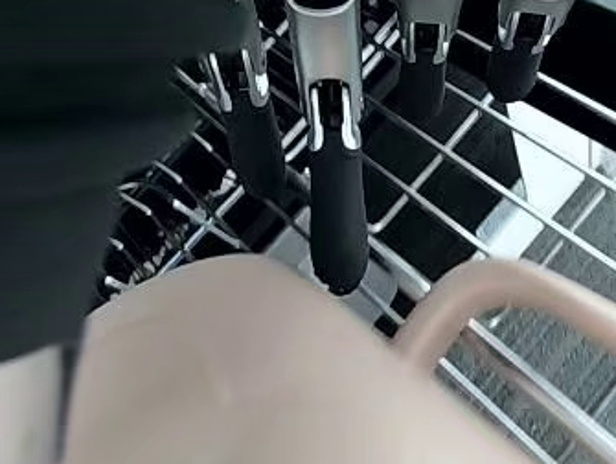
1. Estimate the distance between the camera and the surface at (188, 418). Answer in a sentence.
Measured from the camera, the surface at (188, 418) is 101 mm away.
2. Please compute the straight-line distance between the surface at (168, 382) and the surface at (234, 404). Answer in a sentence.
The distance of the surface at (168, 382) from the surface at (234, 404) is about 15 mm.
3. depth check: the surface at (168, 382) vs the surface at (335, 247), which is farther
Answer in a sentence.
Between the surface at (168, 382) and the surface at (335, 247), the one lying at greater depth is the surface at (335, 247).
